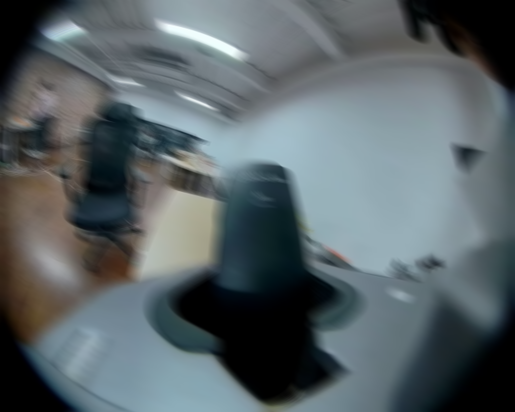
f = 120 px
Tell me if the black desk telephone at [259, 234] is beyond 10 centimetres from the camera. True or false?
false
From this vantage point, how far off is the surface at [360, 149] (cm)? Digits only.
69.0
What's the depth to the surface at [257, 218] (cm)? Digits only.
8.8
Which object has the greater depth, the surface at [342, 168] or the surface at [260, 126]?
surface at [260, 126]
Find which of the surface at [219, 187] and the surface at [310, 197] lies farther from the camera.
surface at [219, 187]
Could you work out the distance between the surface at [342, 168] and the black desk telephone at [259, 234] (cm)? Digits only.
100.9
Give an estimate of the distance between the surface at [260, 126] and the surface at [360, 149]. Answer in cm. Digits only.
198.9
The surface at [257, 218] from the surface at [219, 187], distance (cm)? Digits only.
370.3
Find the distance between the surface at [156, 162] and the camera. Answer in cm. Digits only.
335.3
